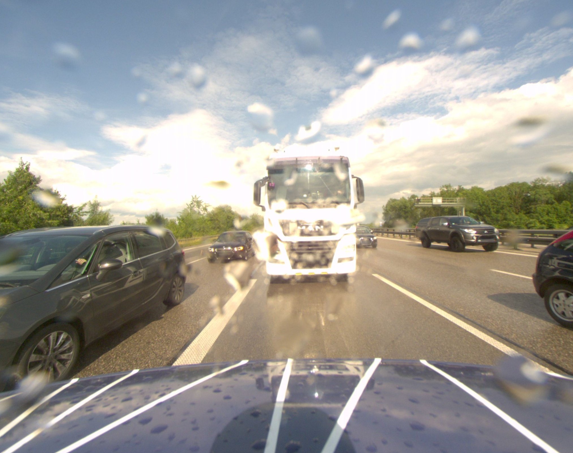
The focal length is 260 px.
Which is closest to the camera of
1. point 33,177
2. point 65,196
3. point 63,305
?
point 63,305

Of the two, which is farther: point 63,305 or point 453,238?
point 453,238

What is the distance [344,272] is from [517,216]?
95.4 meters

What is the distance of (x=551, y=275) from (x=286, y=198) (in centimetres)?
594

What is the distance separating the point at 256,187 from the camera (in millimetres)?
6861

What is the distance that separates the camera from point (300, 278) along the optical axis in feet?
21.9

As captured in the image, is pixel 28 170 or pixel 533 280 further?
pixel 28 170

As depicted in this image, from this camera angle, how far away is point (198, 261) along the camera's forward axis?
1335cm

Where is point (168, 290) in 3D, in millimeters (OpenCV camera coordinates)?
(-2232, 1207, 4917)

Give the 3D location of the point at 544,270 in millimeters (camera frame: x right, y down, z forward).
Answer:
(3769, 635, 3685)

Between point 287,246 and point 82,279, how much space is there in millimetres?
4195

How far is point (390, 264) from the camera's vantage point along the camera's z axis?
33.5 feet

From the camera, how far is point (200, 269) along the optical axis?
10819mm

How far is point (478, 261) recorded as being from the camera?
32.7 ft

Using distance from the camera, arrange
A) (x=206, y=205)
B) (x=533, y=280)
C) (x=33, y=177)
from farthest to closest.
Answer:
(x=206, y=205) → (x=33, y=177) → (x=533, y=280)

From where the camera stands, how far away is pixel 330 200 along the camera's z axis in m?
7.37

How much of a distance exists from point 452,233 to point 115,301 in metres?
14.1

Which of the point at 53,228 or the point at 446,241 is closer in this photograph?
the point at 446,241

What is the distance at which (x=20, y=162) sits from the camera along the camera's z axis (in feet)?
58.2

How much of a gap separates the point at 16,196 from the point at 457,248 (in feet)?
87.2

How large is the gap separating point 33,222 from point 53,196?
6.98 metres

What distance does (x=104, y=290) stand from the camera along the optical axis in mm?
3304

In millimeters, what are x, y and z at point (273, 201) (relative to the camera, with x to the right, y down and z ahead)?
(-382, -758, 7791)
